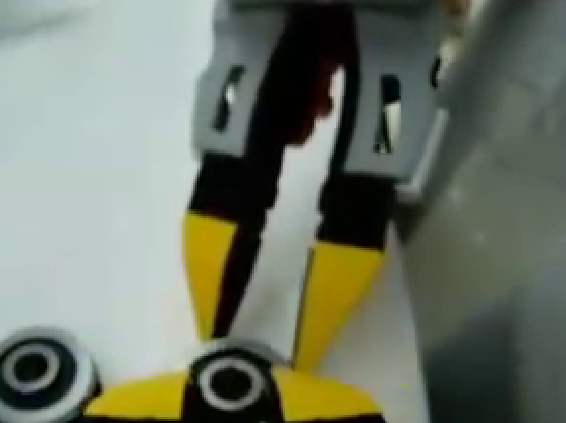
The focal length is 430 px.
Check whether the distance from the camera to the loose wheel @ (37, 381) exceeds 6 centimetres.
A. Yes
B. No
-> A.
Check whether the distance from the camera to the metal wheel @ (231, 387) exceeds 20 centimetres.
A. Yes
B. No
-> B.
Check whether the distance from the camera to the surface at (139, 11) exceeds 100 centimetres.
A. No
B. Yes
-> A.
Check whether the distance from the camera to the surface at (459, 149) exceeds 12 centimetres.
A. Yes
B. No
-> A.
Check whether the distance from the camera to the surface at (499, 202) exceeds 30 centimetres.
A. No
B. Yes
-> A.
